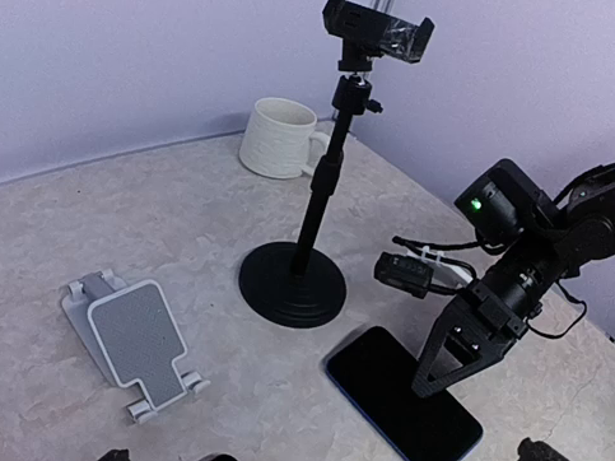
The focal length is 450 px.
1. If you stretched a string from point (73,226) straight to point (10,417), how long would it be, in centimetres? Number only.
23.3
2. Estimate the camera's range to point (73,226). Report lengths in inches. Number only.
17.8
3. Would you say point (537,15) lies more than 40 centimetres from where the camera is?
yes
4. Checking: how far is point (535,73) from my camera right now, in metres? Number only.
0.607
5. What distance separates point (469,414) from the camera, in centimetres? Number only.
38.0
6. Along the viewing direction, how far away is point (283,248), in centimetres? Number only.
48.6
